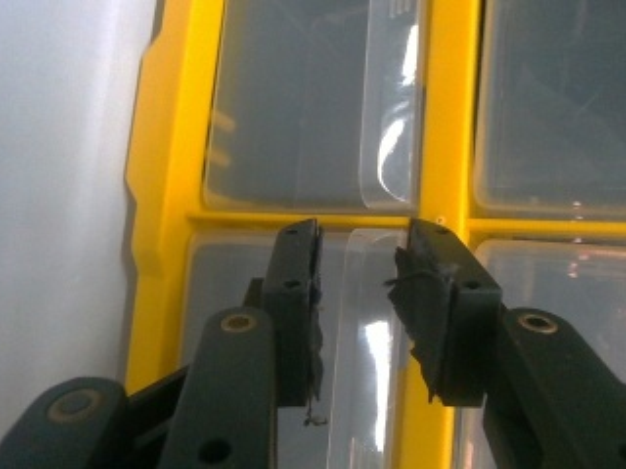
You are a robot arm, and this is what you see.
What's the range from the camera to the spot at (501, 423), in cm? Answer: 6.6 cm
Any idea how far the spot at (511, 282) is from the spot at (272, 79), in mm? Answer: 101 mm
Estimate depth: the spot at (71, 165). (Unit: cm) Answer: 14.0 cm
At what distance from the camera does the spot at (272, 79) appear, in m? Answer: 0.147 m
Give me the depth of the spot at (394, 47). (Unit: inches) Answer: 4.6 in
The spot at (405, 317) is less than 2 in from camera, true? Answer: no
